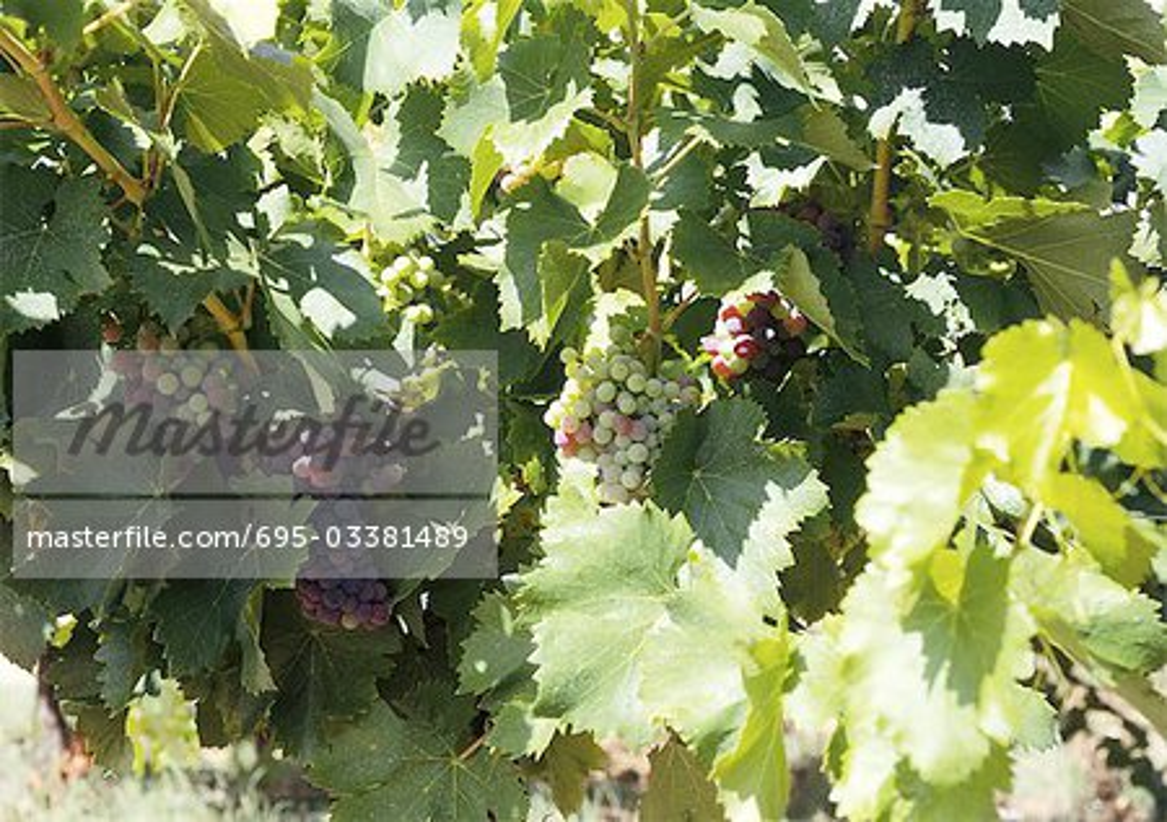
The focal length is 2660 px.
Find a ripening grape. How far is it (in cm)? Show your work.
Location: (618, 413)
Edges: (613, 504), (623, 328)
Apparent size = sqrt((623 - 613)**2 + (504 - 328)**2) = 176 px
Physical size ~ 12.6 cm
Distance from the camera = focal length * physical size / apparent size = 2660 * 12.6 / 176 = 190.4 cm
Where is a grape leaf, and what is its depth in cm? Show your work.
Location: (927, 678)
Edges: (867, 815), (984, 548)
Apparent size = sqrt((984 - 867)**2 + (815 - 548)**2) = 292 px
Physical size ~ 15.4 cm
Distance from the camera = focal length * physical size / apparent size = 2660 * 15.4 / 292 = 140.3 cm
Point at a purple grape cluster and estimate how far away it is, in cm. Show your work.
Location: (333, 558)
Edges: (330, 421), (348, 628)
Apparent size = sqrt((348 - 330)**2 + (628 - 421)**2) = 208 px
Physical size ~ 15.3 cm
Distance from the camera = focal length * physical size / apparent size = 2660 * 15.3 / 208 = 195.7 cm
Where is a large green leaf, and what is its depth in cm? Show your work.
Location: (602, 613)
Edges: (579, 729), (621, 506)
Apparent size = sqrt((621 - 579)**2 + (729 - 506)**2) = 227 px
Physical size ~ 15.4 cm
Distance from the camera = focal length * physical size / apparent size = 2660 * 15.4 / 227 = 180.5 cm
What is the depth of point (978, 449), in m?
1.365
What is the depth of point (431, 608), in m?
2.054
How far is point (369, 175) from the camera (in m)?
1.992
